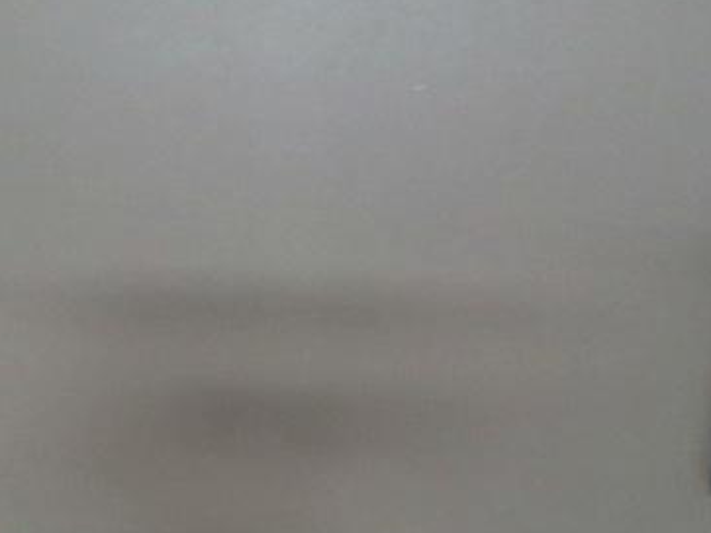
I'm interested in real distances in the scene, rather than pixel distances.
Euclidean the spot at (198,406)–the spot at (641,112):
0.383 metres.
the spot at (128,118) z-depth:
0.527 metres.
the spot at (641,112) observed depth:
0.548 metres.
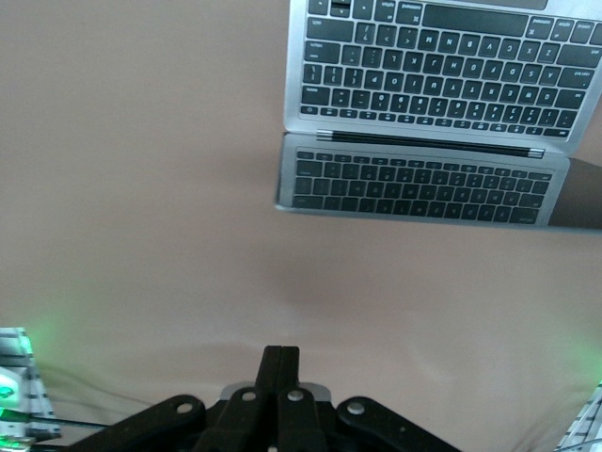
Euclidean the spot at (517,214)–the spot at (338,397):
0.367 metres.
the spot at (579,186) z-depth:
0.346 metres.
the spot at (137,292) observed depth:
0.438 metres.
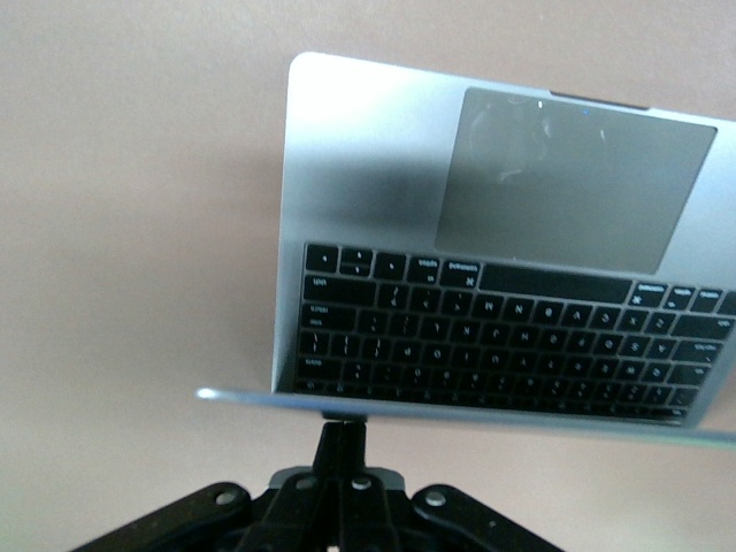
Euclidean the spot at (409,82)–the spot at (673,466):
0.341 metres.
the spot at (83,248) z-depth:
0.241 metres.
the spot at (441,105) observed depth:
0.215 metres.
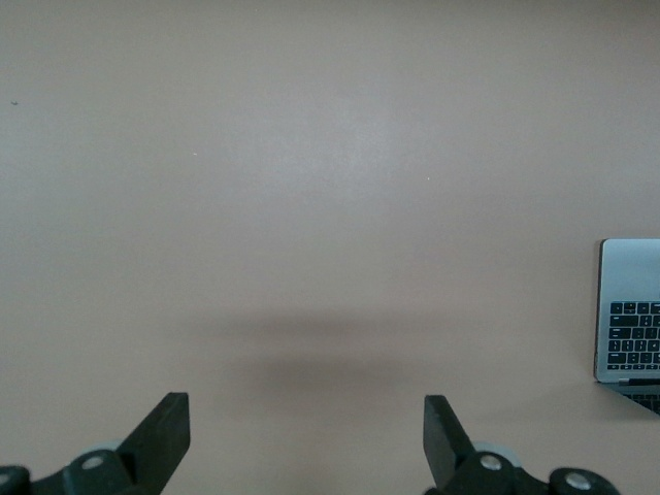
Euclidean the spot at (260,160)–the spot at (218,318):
0.232 metres.
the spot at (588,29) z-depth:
0.544 metres.
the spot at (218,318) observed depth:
0.573 metres.
